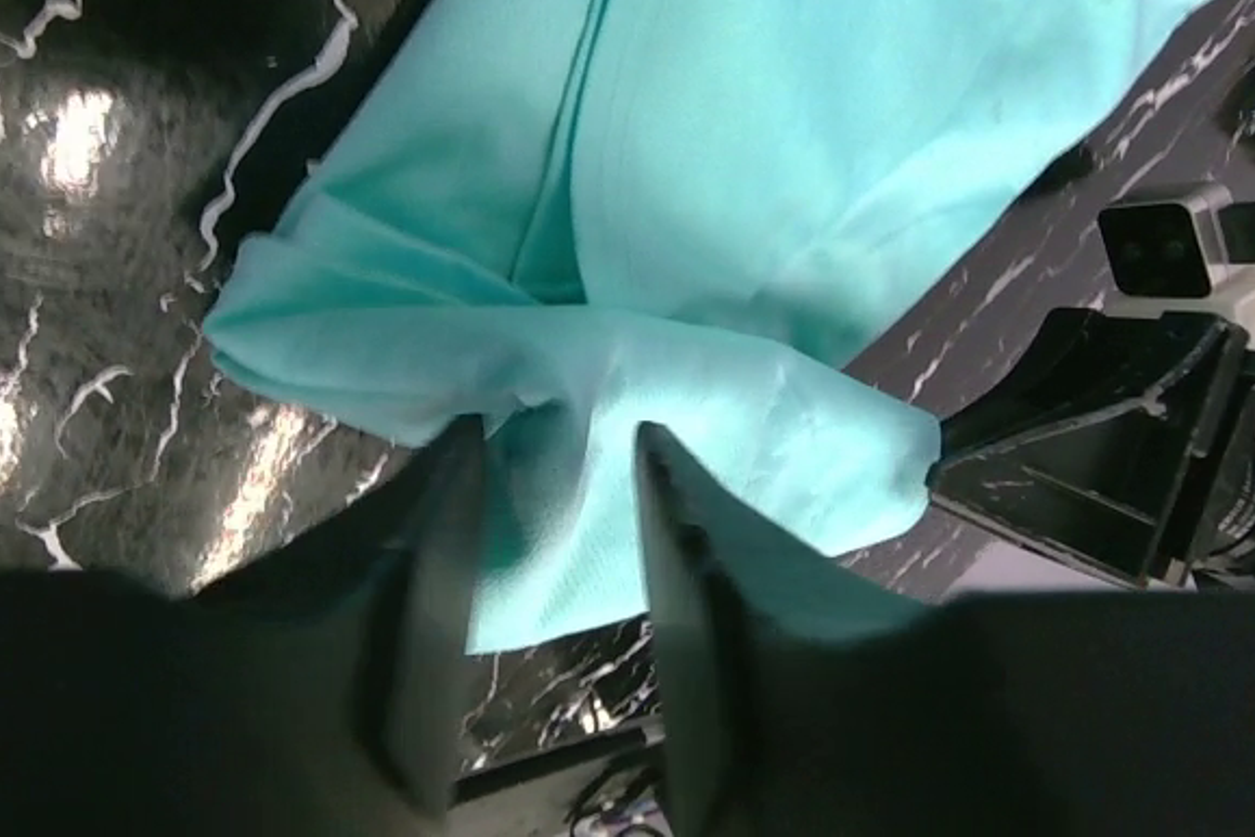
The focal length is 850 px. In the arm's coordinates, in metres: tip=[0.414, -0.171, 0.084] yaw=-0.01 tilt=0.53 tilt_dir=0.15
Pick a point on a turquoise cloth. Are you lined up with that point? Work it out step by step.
Turquoise cloth: pixel (753, 50)
Where the gripper would land: (516, 372)
Error right in the picture ~ 0.086 m
Error up in the picture ~ 0.025 m
Picture right, in the arm's axes = (cos(yaw), sin(yaw)) = (cos(-0.01), sin(-0.01)) = (1.000, -0.010)
Picture up, in the arm's axes = (-sin(yaw), cos(yaw)) = (0.010, 1.000)
Move = error right * picture right + error up * picture up = 0.086 * (1.000, -0.010) + 0.025 * (0.010, 1.000) = (0.086, 0.024) m
Target = tip + move = (0.414, -0.171) + (0.086, 0.024) = (0.500, -0.147) m
Length of the move = sqrt(0.086**2 + 0.024**2) = 0.089 m
Lined up (within 0.02 m)? 0.089 >= 0.02, so no
